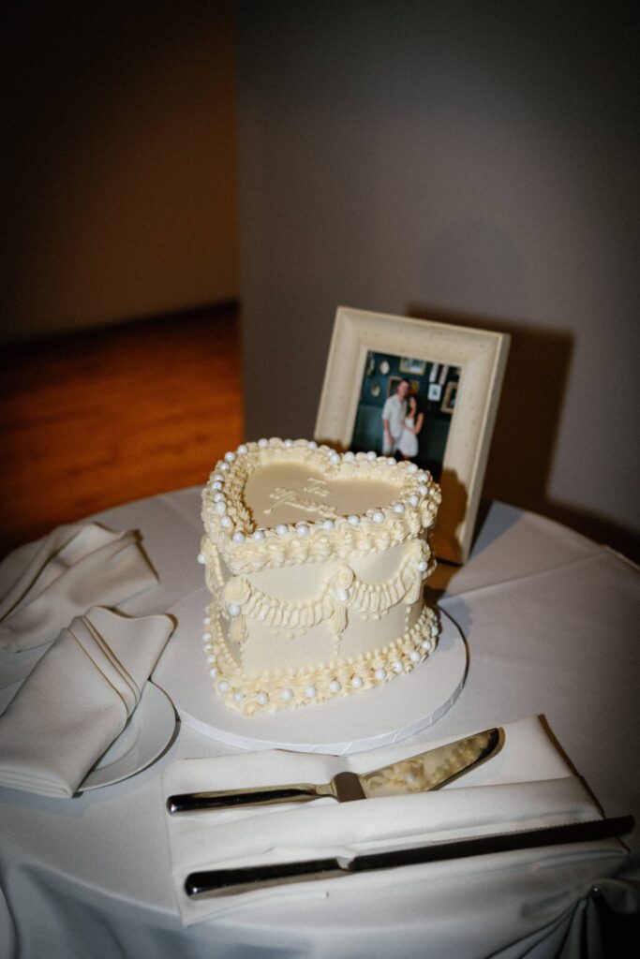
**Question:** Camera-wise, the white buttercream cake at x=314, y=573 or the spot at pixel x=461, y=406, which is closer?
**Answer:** The white buttercream cake at x=314, y=573.

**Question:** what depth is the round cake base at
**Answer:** Around 95.9 centimetres.

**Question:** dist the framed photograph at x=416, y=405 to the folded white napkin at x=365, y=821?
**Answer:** Around 50.8 centimetres.

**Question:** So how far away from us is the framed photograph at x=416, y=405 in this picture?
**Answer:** Around 127.0 centimetres.

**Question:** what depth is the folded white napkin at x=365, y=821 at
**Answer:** Around 86.8 centimetres.

